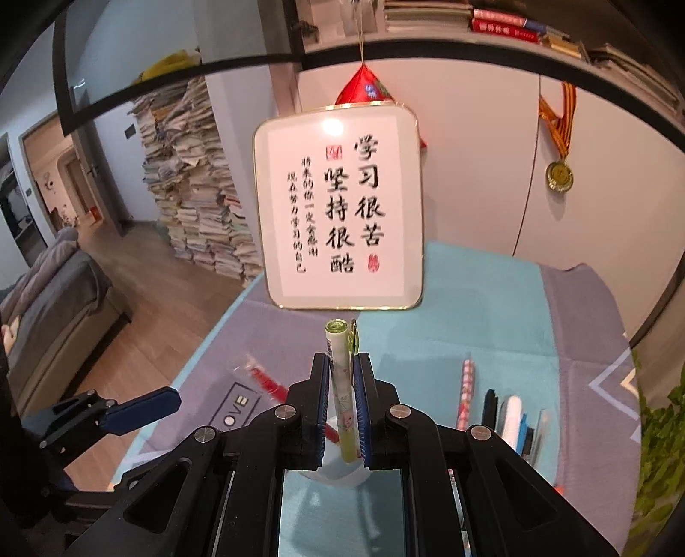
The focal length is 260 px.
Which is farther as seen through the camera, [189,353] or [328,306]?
[189,353]

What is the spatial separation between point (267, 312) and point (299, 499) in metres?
0.233

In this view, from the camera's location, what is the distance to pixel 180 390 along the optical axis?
0.264 m

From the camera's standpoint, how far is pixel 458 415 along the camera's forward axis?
0.211m

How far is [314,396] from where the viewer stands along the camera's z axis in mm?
88

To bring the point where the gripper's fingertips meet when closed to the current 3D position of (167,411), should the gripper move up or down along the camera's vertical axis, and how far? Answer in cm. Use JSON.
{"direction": "down", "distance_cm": 3.8}

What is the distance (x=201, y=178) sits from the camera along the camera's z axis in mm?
901

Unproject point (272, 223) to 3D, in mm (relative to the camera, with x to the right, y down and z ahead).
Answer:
(-81, -84, 304)

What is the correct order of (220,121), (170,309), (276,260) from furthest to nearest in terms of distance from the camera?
(170,309), (220,121), (276,260)

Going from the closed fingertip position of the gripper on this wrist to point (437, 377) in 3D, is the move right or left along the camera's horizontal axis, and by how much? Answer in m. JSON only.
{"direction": "right", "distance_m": 0.098}

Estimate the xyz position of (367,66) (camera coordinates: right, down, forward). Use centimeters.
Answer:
(5.5, -45.4, 38.4)

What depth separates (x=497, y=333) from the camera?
0.268m

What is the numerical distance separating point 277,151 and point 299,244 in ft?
0.382

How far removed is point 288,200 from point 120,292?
1.869m

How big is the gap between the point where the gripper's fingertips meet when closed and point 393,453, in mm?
65

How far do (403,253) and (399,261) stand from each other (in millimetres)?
11

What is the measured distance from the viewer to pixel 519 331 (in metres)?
0.263

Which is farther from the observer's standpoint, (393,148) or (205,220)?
(205,220)

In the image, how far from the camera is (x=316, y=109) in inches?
9.88

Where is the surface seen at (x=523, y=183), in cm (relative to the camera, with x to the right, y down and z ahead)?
(37.9, -22.5, 41.4)

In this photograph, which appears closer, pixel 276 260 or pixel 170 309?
pixel 276 260

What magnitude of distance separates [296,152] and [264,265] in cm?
14.5

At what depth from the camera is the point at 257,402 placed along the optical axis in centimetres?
25.0

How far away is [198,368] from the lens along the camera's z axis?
0.287 m

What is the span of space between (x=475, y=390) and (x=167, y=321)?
1.358 metres

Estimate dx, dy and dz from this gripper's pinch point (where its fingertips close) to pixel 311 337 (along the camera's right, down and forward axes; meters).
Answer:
(-0.035, 0.016, 0.175)

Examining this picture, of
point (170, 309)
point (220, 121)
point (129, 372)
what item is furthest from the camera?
point (170, 309)
